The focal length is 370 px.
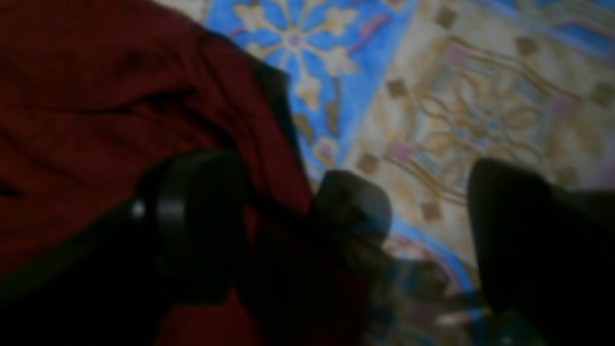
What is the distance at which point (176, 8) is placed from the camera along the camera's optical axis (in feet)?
0.600

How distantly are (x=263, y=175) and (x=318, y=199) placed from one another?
0.095ft

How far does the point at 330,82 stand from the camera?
15.9 cm

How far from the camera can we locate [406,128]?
148 millimetres

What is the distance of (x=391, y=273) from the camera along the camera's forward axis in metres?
0.150

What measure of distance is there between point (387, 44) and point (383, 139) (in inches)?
1.51

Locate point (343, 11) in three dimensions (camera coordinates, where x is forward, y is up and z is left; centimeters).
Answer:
(15.6, 6.7, -1.6)

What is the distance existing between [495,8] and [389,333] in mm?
137

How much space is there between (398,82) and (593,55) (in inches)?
2.82

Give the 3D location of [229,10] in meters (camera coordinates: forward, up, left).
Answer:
(0.173, 0.072, 0.034)

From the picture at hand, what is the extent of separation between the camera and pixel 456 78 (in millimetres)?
141

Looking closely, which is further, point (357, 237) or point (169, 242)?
point (357, 237)

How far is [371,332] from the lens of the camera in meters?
0.153

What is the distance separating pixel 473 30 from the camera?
139 mm

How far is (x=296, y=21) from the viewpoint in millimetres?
163

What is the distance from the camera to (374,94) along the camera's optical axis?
0.152 metres

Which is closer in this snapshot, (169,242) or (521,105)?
(169,242)

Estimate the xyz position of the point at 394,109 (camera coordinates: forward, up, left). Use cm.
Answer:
(15.0, 2.6, -3.6)

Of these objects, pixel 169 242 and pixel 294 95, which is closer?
pixel 169 242

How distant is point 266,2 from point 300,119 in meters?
0.054

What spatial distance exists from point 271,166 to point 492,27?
99 mm
